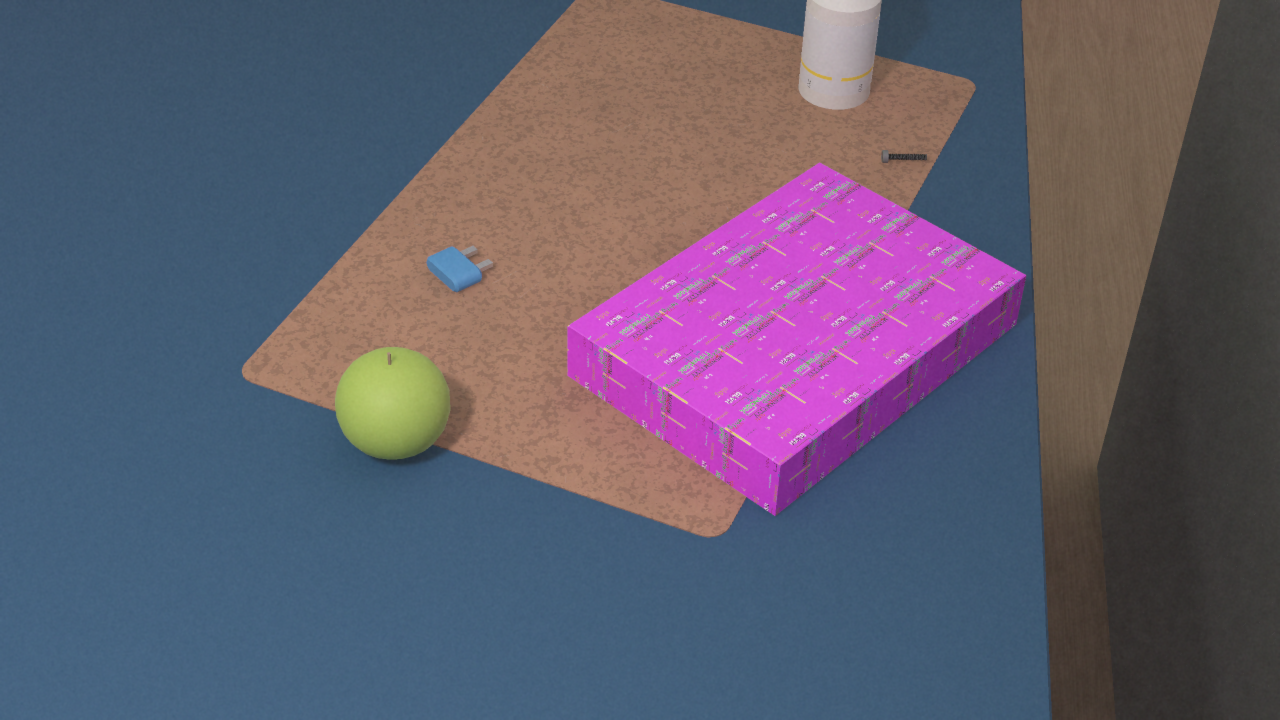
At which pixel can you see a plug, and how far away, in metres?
(457, 267), 1.542 metres

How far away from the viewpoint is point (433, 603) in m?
1.297

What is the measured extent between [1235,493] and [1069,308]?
101.2cm

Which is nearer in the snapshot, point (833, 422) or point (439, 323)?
point (833, 422)

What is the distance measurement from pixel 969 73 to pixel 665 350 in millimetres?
556

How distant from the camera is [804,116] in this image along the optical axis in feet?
5.718

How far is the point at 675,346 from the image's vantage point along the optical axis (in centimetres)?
142.0

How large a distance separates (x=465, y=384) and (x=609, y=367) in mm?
119

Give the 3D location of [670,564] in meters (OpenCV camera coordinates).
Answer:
(0.021, 0.143, 1.329)

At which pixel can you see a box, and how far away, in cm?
(794,333), 143.4 cm

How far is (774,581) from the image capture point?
1.320m

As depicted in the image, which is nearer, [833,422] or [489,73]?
[833,422]

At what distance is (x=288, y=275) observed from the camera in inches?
61.19

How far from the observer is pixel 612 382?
4.689 feet

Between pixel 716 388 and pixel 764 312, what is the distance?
0.096 metres

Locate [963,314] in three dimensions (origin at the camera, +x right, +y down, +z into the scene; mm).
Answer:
(249, -35, 1456)

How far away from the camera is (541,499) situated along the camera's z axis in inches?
54.04

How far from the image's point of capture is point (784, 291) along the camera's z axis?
147.1 centimetres
